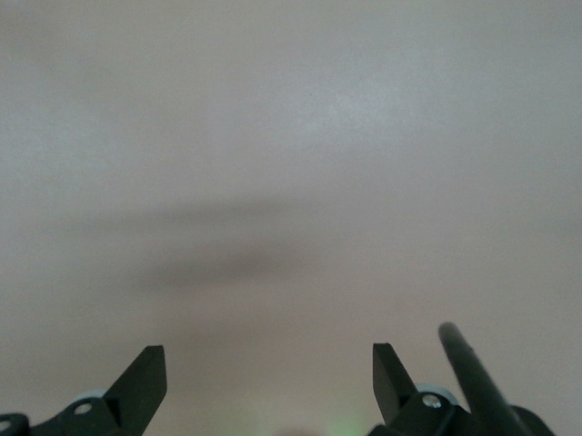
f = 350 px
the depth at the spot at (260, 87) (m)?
0.556 meters
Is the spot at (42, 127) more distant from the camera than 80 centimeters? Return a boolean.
false
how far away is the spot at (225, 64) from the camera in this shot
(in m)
0.550 meters
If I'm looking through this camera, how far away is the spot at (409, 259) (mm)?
608 millimeters
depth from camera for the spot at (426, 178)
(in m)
0.582 meters
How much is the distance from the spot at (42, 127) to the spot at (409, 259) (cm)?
65.2 centimeters
